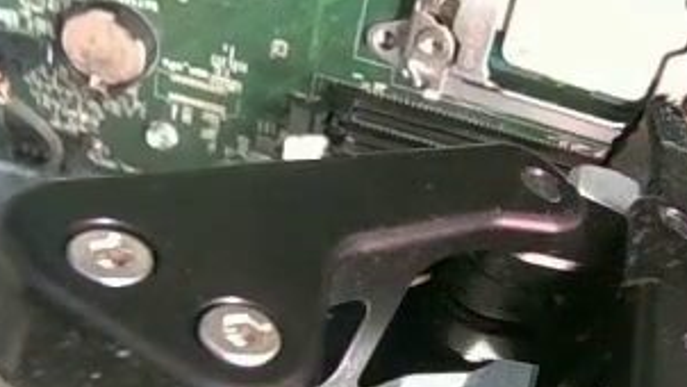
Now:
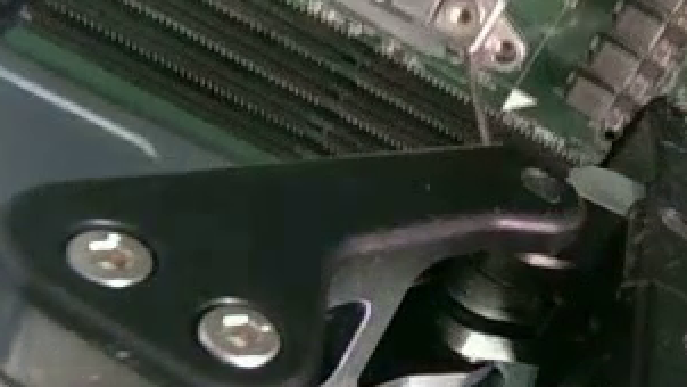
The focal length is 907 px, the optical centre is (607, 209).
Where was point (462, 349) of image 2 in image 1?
moved
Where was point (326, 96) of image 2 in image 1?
hidden
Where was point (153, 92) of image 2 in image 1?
hidden
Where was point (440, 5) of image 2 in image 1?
hidden
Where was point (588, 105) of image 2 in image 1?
out of view
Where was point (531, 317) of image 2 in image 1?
moved
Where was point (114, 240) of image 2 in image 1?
on the gripper
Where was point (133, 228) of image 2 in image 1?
on the gripper
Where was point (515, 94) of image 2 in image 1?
out of view
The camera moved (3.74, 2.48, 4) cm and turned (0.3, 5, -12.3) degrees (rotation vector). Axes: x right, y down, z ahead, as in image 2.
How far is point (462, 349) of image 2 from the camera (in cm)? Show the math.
Match in image 1: it moved, so can't triangulate
Depth by eye ≈ 10.7 cm
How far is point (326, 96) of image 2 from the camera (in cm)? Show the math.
Match in image 1: hidden, so can't triangulate
Depth by eye ≈ 21.5 cm
